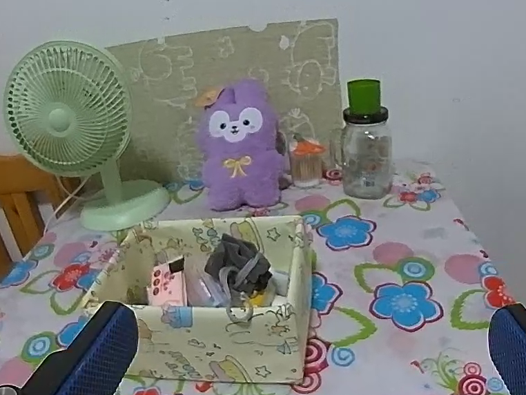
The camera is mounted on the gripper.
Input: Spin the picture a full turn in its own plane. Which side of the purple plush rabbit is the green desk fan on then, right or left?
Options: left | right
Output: left
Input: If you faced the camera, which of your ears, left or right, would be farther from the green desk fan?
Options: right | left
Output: left
